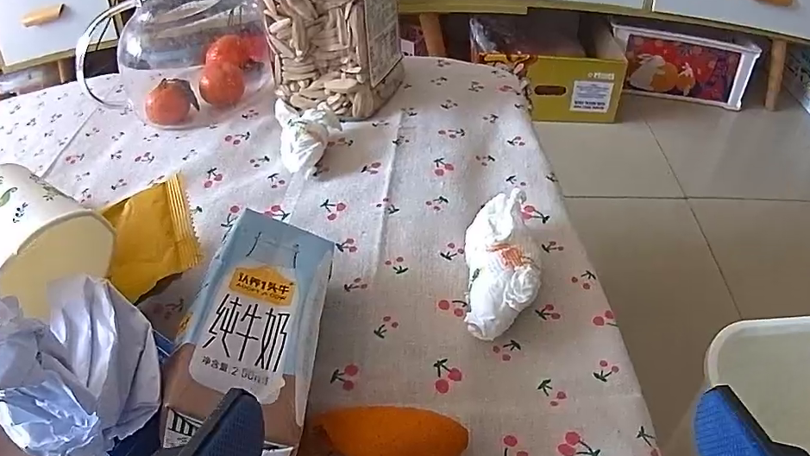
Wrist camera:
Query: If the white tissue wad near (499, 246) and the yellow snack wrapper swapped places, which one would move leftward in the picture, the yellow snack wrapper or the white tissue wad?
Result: the white tissue wad
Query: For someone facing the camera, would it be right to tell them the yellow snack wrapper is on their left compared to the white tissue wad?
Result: no
